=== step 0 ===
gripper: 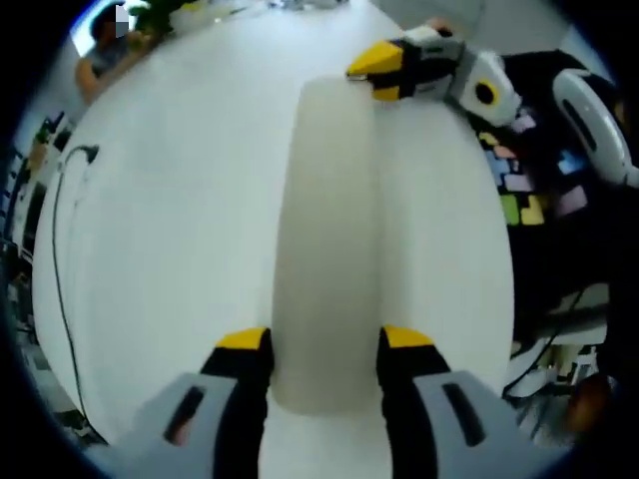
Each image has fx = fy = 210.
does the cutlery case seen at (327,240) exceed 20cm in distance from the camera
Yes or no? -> No.
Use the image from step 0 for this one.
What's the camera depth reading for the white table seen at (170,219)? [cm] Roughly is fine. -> About 14cm from the camera.
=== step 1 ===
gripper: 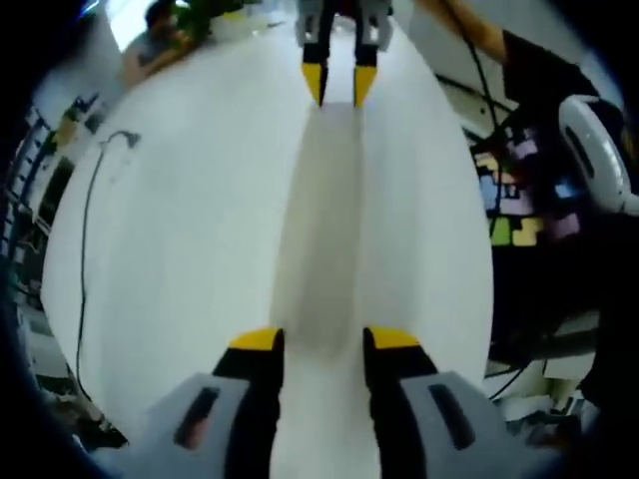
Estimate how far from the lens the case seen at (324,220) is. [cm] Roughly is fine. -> I'd estimate 19cm.
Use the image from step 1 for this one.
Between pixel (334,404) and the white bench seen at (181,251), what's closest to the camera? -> Looks like pixel (334,404).
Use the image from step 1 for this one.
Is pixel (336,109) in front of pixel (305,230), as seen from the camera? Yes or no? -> No.
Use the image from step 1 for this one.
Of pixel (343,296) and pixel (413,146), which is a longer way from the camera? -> Pixel (413,146), I'd say.
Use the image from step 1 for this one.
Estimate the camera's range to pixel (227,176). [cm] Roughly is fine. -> Maybe 21cm.
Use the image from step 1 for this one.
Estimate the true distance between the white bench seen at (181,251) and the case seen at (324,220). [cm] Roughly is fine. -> roughly 15cm
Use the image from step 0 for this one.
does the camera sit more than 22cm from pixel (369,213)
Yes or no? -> No.
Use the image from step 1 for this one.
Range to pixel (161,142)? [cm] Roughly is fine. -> Depth: 25cm.
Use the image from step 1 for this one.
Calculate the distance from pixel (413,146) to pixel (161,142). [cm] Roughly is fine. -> Roughly 39cm in a straight line.
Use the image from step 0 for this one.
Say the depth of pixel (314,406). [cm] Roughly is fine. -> Looks like 8cm.
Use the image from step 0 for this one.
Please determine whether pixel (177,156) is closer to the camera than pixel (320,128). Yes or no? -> No.
